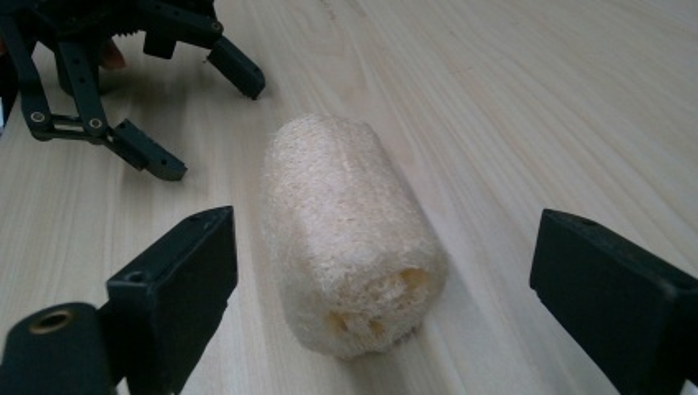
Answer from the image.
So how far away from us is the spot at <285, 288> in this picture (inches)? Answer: about 5.0 in
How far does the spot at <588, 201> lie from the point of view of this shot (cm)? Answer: about 18.7 cm
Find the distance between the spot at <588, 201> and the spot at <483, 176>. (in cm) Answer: about 5.4 cm
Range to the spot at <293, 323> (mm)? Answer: about 125 mm
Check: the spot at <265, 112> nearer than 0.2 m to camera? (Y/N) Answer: N
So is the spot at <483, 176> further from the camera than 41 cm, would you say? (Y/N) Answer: N
